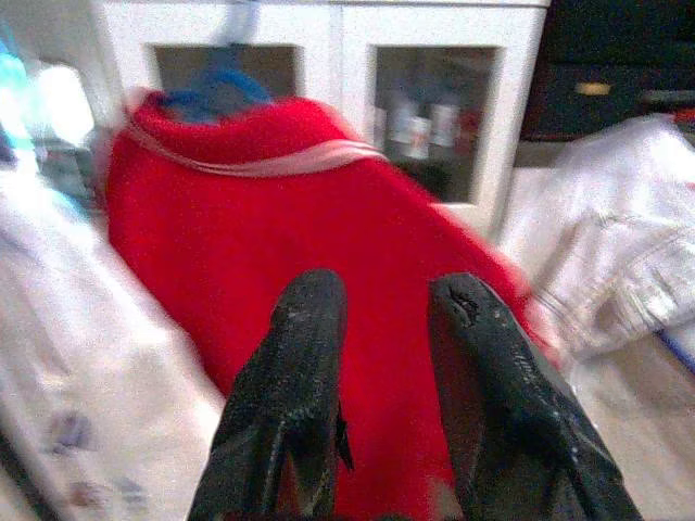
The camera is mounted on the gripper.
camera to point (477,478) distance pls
2.7in

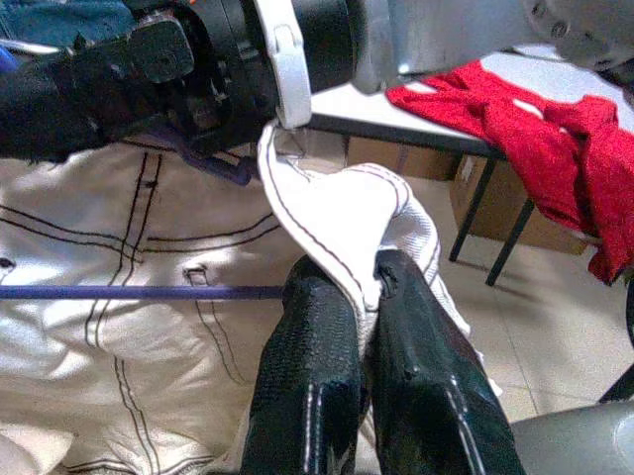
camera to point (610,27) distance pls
5.8in

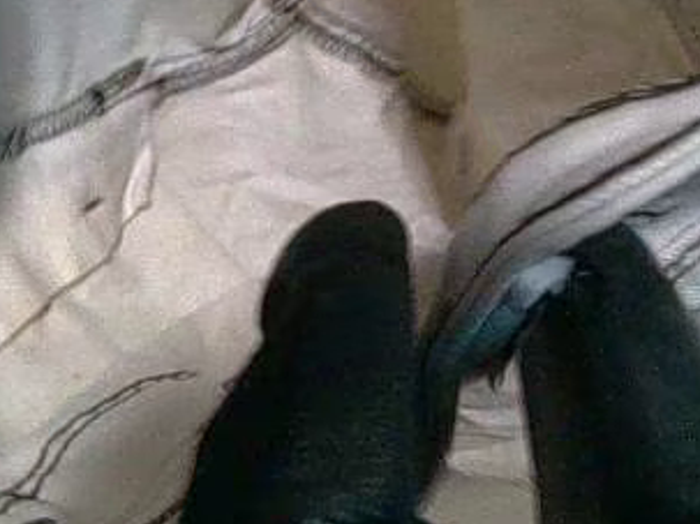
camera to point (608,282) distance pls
2.9in

